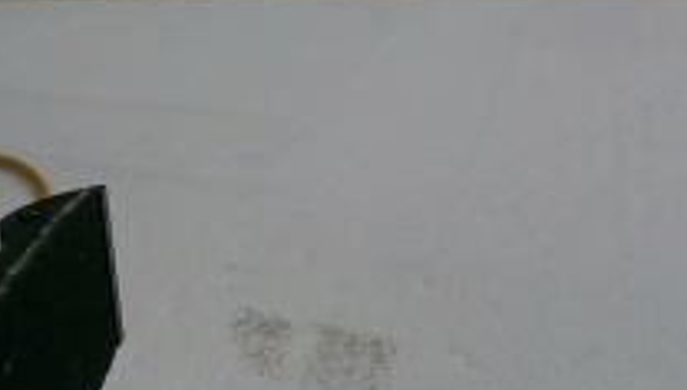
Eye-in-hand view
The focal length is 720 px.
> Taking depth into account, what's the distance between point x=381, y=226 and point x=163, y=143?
Close to 12.1 cm.
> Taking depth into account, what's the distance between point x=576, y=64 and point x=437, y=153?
Close to 9.5 cm.
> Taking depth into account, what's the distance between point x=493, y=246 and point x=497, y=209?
Close to 1.9 cm.
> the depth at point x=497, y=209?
Around 24.3 cm.
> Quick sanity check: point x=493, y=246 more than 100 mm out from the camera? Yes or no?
yes
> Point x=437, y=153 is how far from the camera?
I'd say 27.9 cm.
